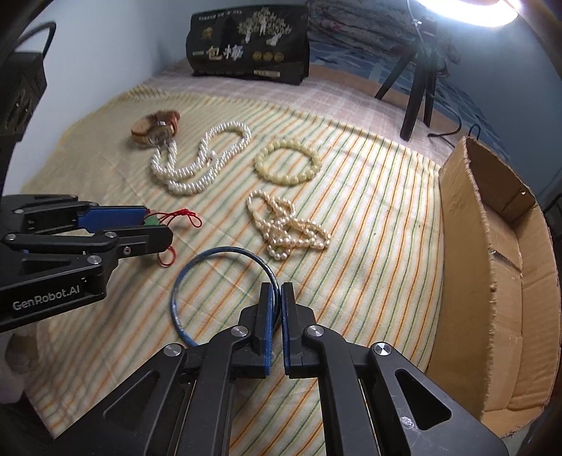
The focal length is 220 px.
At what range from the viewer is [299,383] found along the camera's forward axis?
0.10m

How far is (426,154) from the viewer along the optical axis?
0.22 meters

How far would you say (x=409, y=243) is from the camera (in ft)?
0.49

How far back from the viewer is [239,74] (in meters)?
0.31

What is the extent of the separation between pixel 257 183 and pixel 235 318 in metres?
0.11

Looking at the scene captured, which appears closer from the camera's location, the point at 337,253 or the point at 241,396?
the point at 241,396

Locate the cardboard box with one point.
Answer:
[492,245]

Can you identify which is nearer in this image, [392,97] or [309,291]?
[309,291]

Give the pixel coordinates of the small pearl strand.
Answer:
(288, 224)

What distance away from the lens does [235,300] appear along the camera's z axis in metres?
0.13

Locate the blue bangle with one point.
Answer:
(224, 284)

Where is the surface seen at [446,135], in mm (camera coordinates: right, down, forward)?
(304, -175, 266)

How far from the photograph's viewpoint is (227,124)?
0.720 ft

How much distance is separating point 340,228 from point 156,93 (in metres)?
0.38

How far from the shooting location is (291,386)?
0.10 metres

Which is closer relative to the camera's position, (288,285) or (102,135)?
(288,285)

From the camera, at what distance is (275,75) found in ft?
0.97

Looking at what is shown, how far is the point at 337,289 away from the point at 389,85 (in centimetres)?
35.4

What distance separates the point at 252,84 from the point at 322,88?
0.389ft

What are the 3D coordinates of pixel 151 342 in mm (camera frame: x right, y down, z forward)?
(-80, 70, 109)
